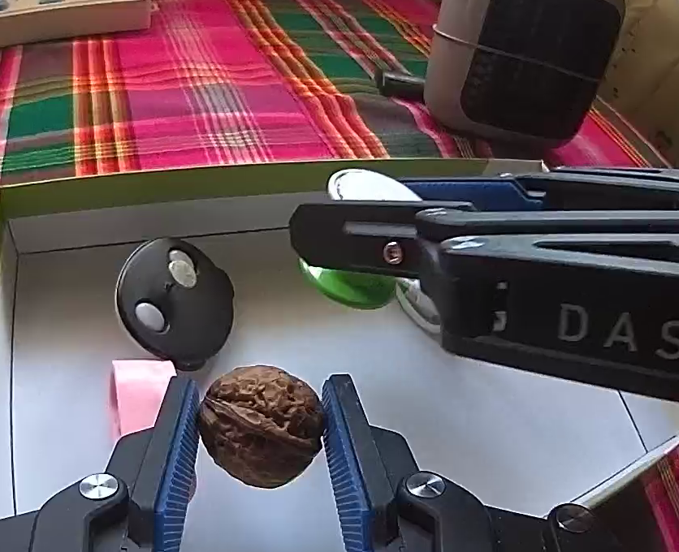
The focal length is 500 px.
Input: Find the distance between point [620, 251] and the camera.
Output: Looks like 2.7 inches.
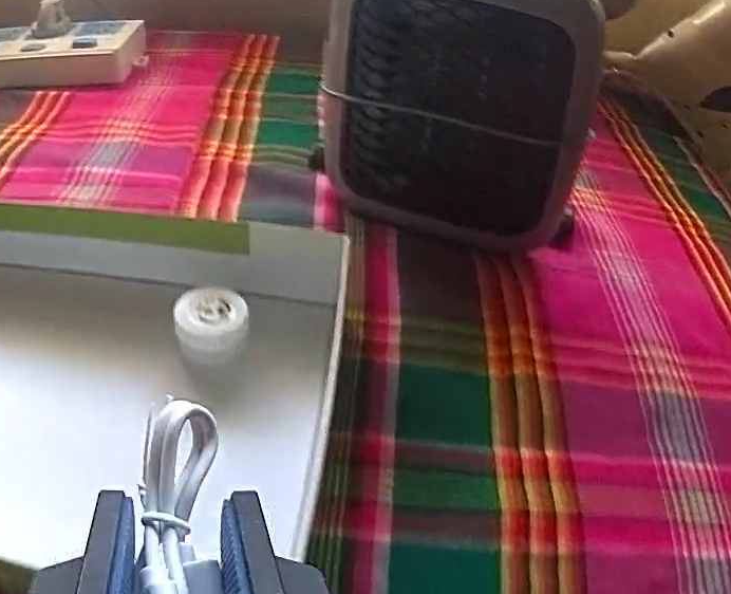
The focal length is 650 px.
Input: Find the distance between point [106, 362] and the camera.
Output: Looks like 8.8 inches.
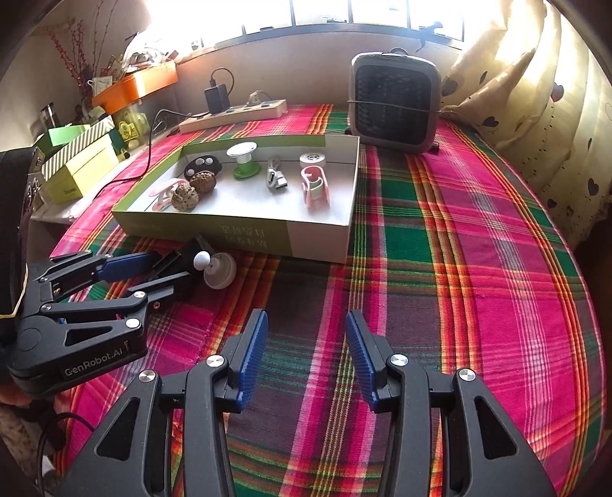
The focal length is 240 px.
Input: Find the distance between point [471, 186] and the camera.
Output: Looks like 8.6 inches.
